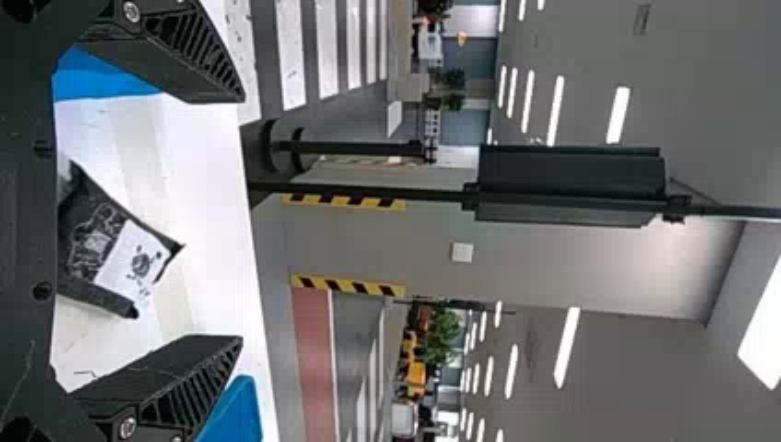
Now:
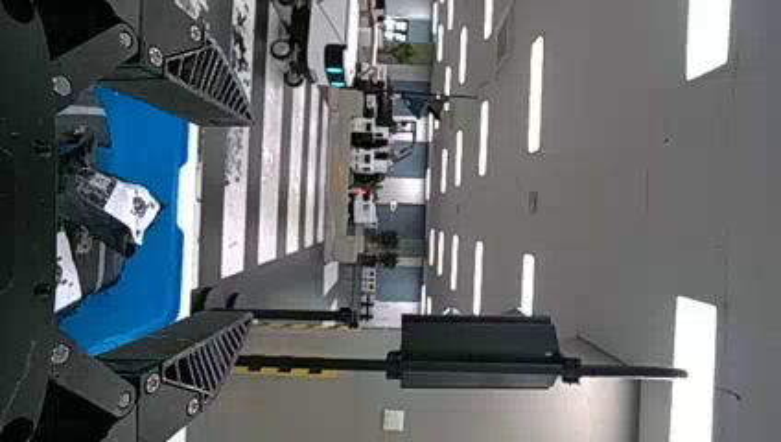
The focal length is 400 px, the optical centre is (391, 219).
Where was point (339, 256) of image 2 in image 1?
[403, 96]
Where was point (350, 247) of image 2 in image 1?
[415, 86]
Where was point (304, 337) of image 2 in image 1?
[372, 172]
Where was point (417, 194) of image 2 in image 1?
[488, 25]
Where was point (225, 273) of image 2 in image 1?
[287, 105]
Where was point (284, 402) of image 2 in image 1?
[356, 232]
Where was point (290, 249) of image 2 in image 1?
[352, 84]
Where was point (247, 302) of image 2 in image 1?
[313, 137]
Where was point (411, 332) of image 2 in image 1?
[491, 162]
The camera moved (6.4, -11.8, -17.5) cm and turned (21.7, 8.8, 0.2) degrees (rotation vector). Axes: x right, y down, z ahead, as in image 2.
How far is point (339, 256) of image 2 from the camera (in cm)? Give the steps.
In image 1: (403, 96)
Lens distortion: small
Corrected for the turn = (403, 96) rotated by (-21.7, -8.8, -0.2) degrees = (341, 251)
Disparity in y = 251 - 256 = -5 px, too small to triangulate
Depth ~ 750.9 cm
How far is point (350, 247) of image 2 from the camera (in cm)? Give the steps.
In image 1: (415, 86)
Lens distortion: small
Corrected for the turn = (415, 86) rotated by (-21.7, -8.8, -0.2) degrees = (353, 242)
Disparity in y = 242 - 247 = -5 px, too small to triangulate
Depth ~ 761.3 cm
